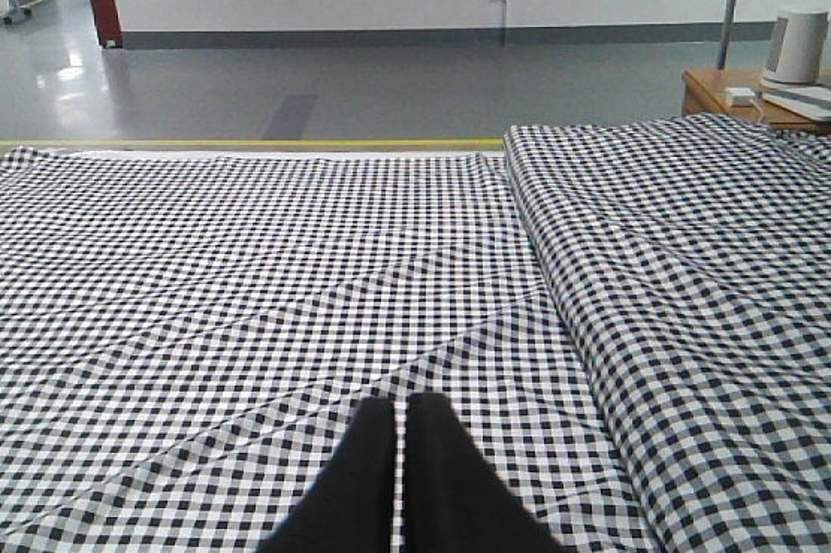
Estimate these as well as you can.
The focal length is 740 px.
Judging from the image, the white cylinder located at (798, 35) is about 0.6ft long.
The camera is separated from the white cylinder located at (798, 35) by 5.9ft.
